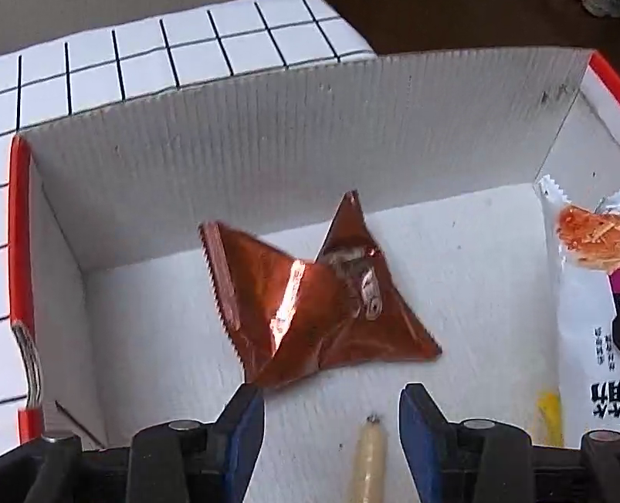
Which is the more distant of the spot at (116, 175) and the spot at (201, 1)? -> Looks like the spot at (201, 1).
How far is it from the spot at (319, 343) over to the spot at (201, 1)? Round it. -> Around 43 inches.
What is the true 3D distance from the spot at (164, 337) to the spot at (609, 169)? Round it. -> Around 9 inches, point to point.
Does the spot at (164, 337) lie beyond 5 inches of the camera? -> Yes
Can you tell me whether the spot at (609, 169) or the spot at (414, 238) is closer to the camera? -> It looks like the spot at (609, 169) is nearer.
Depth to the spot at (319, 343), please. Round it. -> Close to 10 inches.
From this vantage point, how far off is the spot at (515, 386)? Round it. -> It's 11 inches away.
